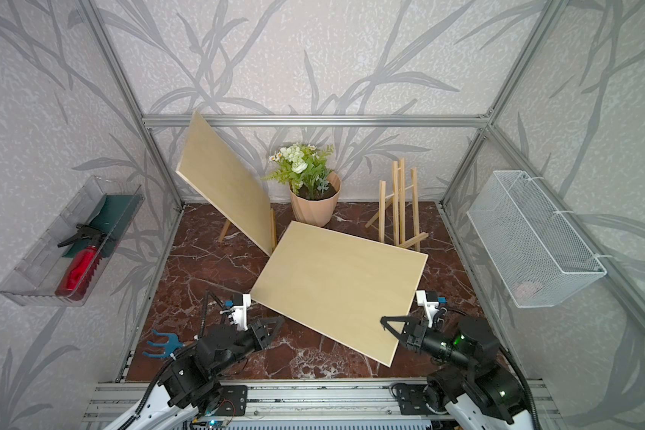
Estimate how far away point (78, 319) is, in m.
0.719
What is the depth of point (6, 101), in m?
0.539
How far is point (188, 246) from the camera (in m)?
1.088
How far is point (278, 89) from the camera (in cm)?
90.4
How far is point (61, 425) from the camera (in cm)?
66.3
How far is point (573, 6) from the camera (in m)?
0.695
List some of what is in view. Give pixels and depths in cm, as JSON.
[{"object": "aluminium base rail", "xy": [278, 417], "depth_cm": 73.3}, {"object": "green dustpan", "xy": [110, 222], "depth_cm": 72.6}, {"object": "white wire mesh basket", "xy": [549, 263], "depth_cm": 61.6}, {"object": "pink item in basket", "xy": [523, 290], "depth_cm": 72.7}, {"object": "green artificial plant", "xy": [306, 168], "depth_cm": 93.2}]
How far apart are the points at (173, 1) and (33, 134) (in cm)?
47.3
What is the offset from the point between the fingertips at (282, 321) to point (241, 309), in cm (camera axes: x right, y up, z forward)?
-9.7, 4.6, -4.6
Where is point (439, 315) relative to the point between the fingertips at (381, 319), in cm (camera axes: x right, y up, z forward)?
12.4, 2.2, -3.8
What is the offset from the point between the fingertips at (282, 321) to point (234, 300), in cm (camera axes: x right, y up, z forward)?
-11.7, 6.8, -4.7
